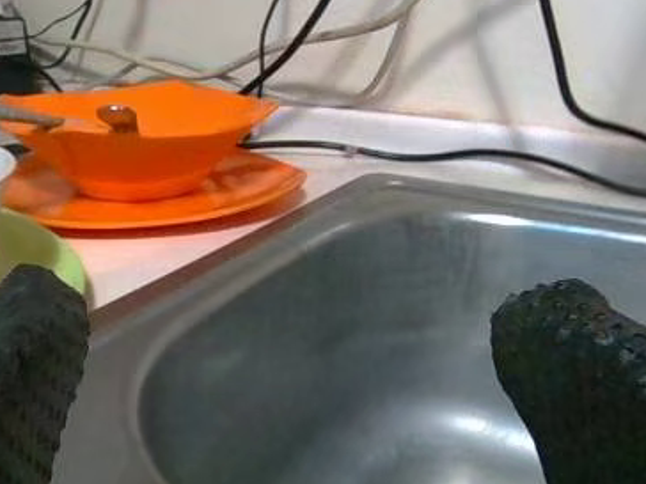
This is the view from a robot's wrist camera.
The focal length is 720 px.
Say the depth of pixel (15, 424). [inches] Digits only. 3
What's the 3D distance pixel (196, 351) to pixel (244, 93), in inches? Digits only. 12
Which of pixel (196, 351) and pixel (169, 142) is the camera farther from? pixel (169, 142)
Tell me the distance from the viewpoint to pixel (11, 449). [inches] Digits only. 3
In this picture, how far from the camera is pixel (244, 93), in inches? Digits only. 23
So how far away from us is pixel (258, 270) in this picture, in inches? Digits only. 15
